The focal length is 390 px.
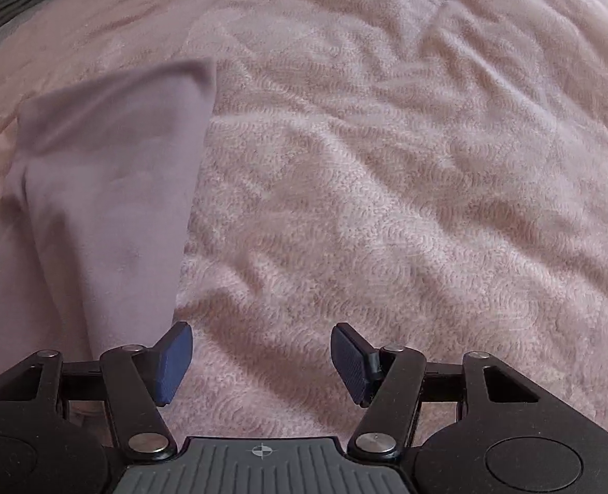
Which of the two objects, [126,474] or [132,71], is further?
[132,71]

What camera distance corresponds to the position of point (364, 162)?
0.228 m

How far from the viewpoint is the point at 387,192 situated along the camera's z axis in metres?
0.217

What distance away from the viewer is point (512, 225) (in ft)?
0.652

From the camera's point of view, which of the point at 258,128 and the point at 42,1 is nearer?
the point at 258,128

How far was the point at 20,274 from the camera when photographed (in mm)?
205

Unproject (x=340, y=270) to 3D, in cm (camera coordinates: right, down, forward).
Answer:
(1.9, 1.2, 19.8)

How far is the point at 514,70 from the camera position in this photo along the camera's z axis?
254 mm

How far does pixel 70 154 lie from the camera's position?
0.238 meters

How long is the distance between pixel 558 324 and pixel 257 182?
18.8 centimetres

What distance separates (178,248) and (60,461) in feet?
0.548

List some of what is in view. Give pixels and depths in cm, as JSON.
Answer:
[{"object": "pink quilt", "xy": [392, 150], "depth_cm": 23.1}]

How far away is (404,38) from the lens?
0.927 ft

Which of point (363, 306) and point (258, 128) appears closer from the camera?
point (363, 306)

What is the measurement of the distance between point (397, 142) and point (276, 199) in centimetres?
8.5

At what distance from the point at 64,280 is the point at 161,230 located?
0.209 ft

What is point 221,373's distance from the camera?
180 mm

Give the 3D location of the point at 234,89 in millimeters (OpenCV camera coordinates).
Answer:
(-47, -111, 256)
